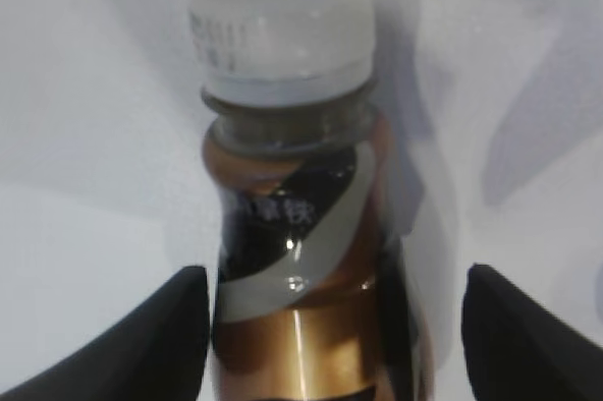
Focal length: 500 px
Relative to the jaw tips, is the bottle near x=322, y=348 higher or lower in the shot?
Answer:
lower
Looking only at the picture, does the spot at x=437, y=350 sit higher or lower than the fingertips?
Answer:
lower
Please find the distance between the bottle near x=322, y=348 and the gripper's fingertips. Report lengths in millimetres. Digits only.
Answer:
20
